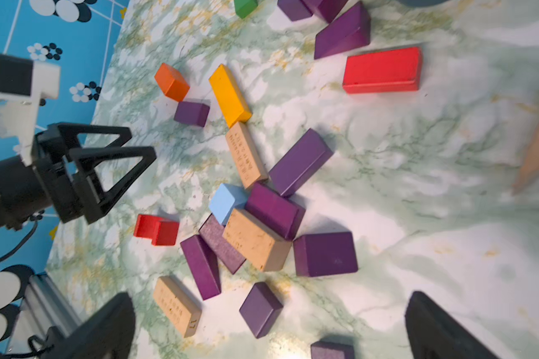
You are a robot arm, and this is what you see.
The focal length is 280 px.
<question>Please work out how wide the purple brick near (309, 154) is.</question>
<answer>Probably around 30 millimetres.</answer>
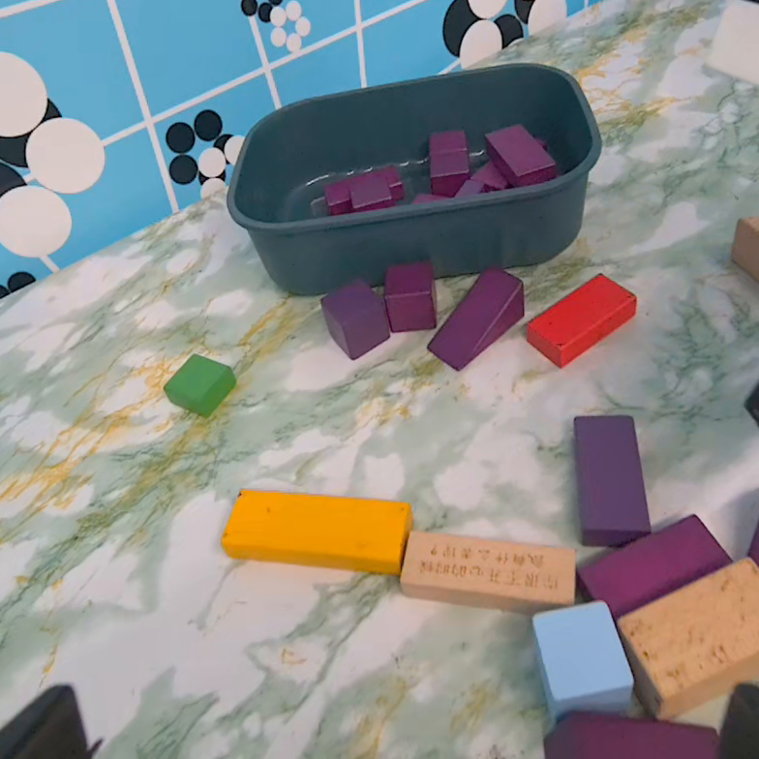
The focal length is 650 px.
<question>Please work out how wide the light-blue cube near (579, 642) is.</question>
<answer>Probably around 32 millimetres.</answer>
